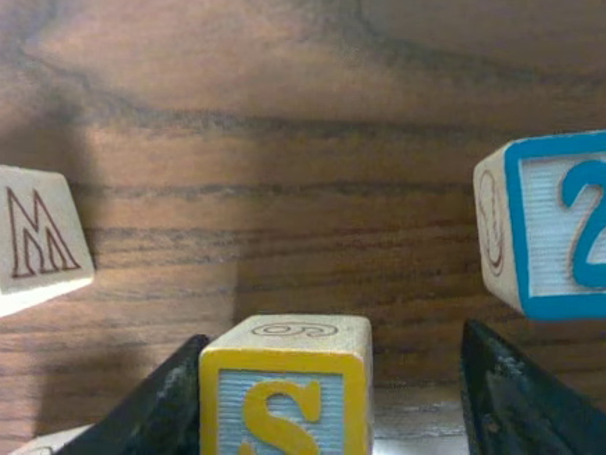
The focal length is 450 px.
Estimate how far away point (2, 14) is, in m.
0.126
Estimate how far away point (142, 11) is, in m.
0.120
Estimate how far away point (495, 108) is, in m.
0.106
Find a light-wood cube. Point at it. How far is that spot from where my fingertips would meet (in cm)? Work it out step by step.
Where the fingertips would meet: pixel (324, 369), depth ≈ 9.5 cm
Light-wood cube: pixel (289, 365), depth ≈ 7.7 cm
Ahead = object depth − fingertip depth = 7.7 − 9.5 = -1.8 cm
Right of the fingertips ≈ -0.6 cm
Down from the fingertips ≈ -0.7 cm
Total distance = √(ahead² + right² + down²) = √((-1.8)² + (-0.6)² + (-0.7)²) = 2.0 cm
